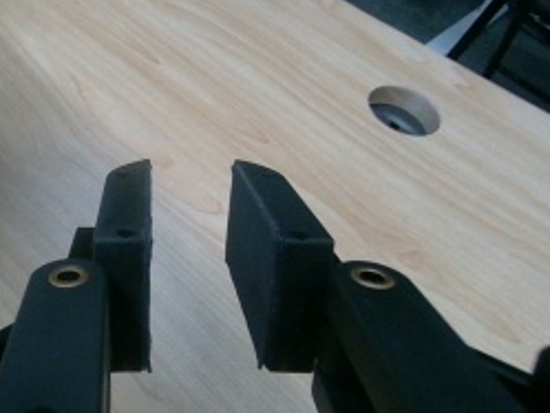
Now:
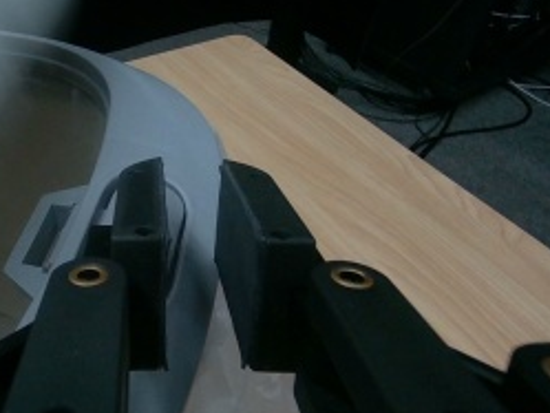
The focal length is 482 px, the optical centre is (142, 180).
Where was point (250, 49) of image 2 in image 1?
out of view
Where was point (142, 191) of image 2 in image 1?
on the gripper
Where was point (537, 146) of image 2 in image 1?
[364, 1]
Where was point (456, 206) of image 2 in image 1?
out of view
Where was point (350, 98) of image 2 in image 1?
out of view
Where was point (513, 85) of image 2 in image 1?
out of view
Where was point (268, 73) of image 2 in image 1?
out of view
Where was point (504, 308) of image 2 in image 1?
[320, 61]
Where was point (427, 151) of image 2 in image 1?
hidden
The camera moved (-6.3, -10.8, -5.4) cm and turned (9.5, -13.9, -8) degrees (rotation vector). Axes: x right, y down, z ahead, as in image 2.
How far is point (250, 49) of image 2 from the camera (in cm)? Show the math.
In image 1: out of view, so can't triangulate
Estimated depth ≈ 67.9 cm
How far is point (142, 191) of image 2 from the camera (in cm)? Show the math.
In image 1: it moves with the camera, so can't triangulate
Estimated depth ≈ 8.8 cm
